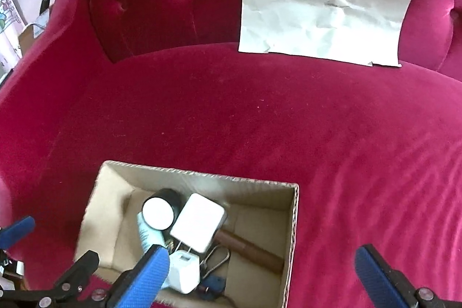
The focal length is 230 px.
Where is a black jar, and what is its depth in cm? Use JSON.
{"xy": [159, 211], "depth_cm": 20.6}
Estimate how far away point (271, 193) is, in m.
0.20
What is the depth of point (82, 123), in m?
0.32
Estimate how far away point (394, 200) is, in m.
0.24
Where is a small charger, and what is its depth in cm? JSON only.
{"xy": [183, 270], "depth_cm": 18.5}
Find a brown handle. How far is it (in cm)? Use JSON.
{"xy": [249, 251], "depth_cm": 21.0}
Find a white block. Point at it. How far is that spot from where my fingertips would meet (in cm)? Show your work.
Where the fingertips would meet: at (265, 241), depth ≈ 12.9 cm
White block: at (198, 222), depth ≈ 21.5 cm
Forward = object depth − fingertip depth = 21.5 − 12.9 = 8.6 cm
Right of the fingertips ≈ -6.6 cm
Down from the fingertips ≈ 0.6 cm
Straight-line distance = √(forward² + right² + down²) = √(8.6² + (-6.6)² + 0.6²) = 10.9 cm
